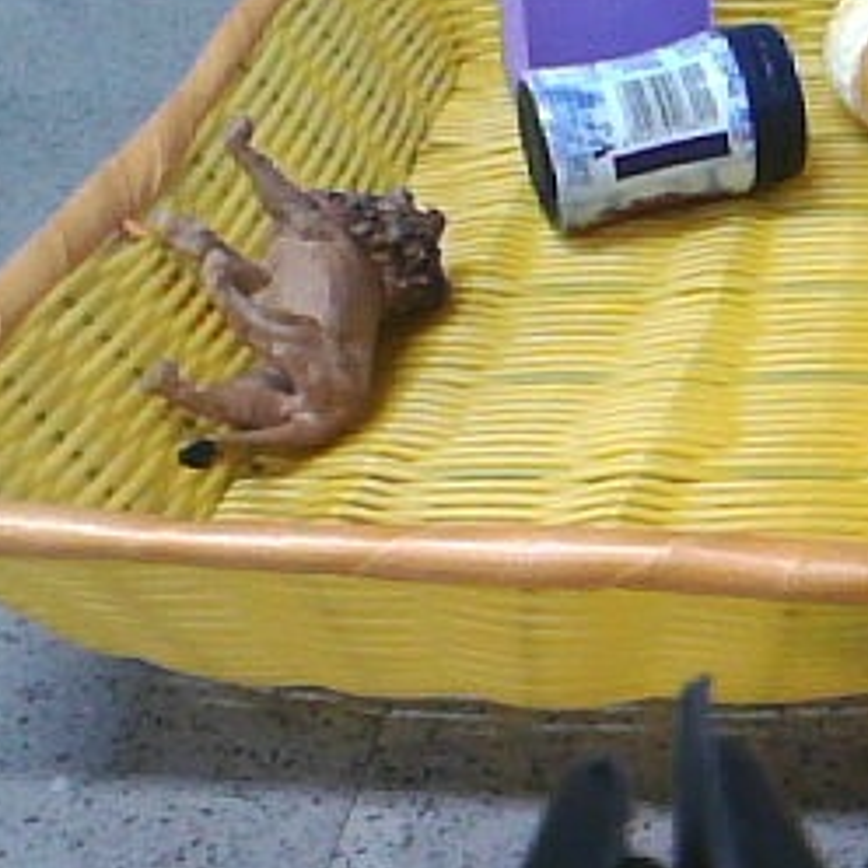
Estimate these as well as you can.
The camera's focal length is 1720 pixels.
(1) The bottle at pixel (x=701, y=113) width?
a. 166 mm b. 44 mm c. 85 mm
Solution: b.
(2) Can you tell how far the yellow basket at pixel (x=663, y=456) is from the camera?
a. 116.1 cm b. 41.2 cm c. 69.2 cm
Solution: b.
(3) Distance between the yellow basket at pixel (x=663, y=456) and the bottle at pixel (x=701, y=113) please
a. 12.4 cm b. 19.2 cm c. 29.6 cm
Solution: a.
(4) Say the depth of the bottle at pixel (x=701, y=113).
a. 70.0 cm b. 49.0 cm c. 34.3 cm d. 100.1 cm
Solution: b.
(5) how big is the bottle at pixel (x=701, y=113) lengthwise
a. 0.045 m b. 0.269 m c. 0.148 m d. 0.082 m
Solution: d.
